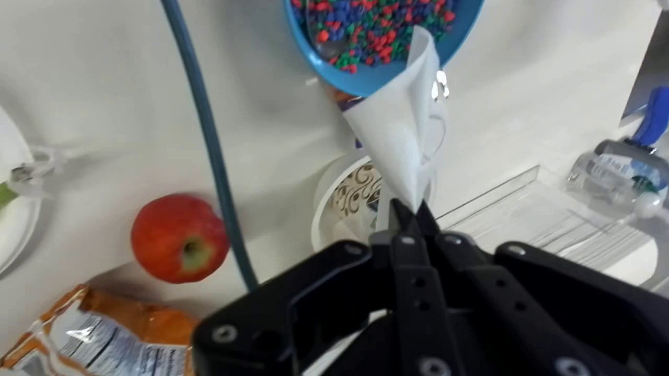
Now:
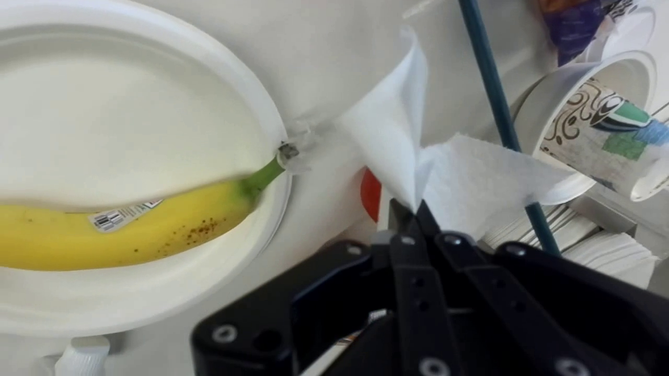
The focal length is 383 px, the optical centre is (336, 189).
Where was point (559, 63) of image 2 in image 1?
[356, 146]
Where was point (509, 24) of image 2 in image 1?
[306, 102]
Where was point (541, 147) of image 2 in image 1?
[332, 216]
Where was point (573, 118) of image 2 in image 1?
[357, 194]
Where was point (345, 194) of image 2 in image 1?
[123, 228]
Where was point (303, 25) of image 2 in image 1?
[66, 57]
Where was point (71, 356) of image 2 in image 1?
out of view
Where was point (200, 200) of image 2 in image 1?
out of view
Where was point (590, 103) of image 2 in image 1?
[371, 185]
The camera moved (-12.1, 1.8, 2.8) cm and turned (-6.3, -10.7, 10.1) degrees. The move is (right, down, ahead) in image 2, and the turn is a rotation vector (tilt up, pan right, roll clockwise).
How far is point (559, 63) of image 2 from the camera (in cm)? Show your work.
Match in image 1: (356, 146)
Lens distortion: small
Without the rotation = (356, 146) rotated by (6.3, 10.7, -10.1) degrees = (418, 92)
Shift in x = 418 - 559 = -141 px
Pixels from centre = 418 - 336 = 82 px
Depth = (focal length · move right - pixels from centre · move ahead) / shift = (383 · (-12.1) - 82 · 2.8) / (-141) = (-4634.3 - 229.6) / (-141) = -4863.9 / (-141) = 34.5 cm
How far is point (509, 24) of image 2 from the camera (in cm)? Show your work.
Match in image 1: (306, 102)
Lens distortion: small
Without the rotation = (306, 102) rotated by (6.3, 10.7, -10.1) degrees = (359, 57)
Shift in x = 359 - 509 = -150 px
Pixels from centre = 359 - 336 = 23 px
Depth = (focal length · move right - pixels from centre · move ahead) / shift = (383 · (-12.1) - 23 · 2.8) / (-150) = (-4634.3 - 64.4) / (-150) = -4698.7 / (-150) = 31.3 cm
